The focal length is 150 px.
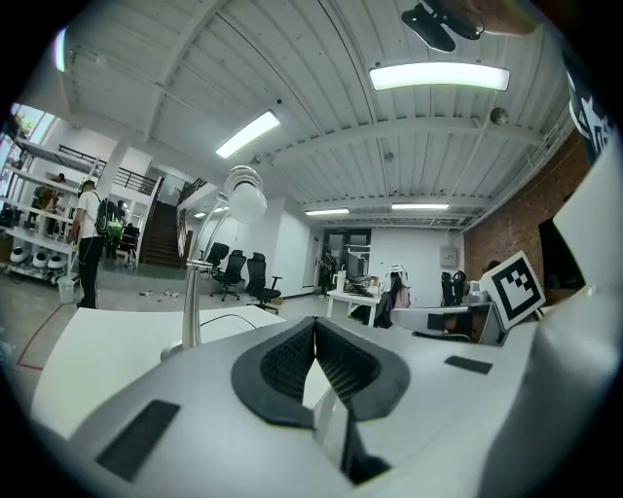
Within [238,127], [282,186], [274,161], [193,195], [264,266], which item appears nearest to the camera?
[238,127]

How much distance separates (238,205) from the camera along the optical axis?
16.2cm

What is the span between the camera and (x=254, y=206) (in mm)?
170

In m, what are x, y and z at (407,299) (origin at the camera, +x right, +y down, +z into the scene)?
(1.202, 0.658, 1.604)

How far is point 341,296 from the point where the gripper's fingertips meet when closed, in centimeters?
157.4

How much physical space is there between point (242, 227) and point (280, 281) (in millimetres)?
2120

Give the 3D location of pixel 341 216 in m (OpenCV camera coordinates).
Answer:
(0.929, -0.976, 4.551)

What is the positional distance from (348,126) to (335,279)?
2.03 meters

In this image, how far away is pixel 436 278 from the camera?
3.57 metres

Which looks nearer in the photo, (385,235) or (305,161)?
(305,161)

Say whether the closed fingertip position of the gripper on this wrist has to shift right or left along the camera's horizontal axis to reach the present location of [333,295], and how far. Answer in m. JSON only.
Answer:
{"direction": "right", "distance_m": 0.239}

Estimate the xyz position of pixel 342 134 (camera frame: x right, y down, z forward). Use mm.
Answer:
(400, -1491, 1645)

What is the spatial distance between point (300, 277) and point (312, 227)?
1.78 metres

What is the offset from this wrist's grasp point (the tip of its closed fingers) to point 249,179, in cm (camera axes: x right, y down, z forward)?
(-9.5, -14.9, 7.7)

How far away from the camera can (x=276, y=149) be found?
85.38 inches

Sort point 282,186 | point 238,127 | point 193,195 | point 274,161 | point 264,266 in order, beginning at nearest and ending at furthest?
point 238,127, point 274,161, point 264,266, point 282,186, point 193,195

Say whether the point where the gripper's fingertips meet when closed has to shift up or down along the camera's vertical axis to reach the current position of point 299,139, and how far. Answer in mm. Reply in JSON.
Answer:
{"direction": "up", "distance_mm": 1685}

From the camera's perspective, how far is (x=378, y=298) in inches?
61.61

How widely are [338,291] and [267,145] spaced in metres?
2.49

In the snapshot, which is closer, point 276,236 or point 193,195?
point 276,236

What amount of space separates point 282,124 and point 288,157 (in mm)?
520

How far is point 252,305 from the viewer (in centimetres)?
77.4

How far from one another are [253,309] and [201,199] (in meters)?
4.99

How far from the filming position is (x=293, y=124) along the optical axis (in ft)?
5.39

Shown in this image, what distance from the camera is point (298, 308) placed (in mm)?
3283

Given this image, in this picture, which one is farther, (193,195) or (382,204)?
(193,195)

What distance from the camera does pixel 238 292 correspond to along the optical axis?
353.9cm
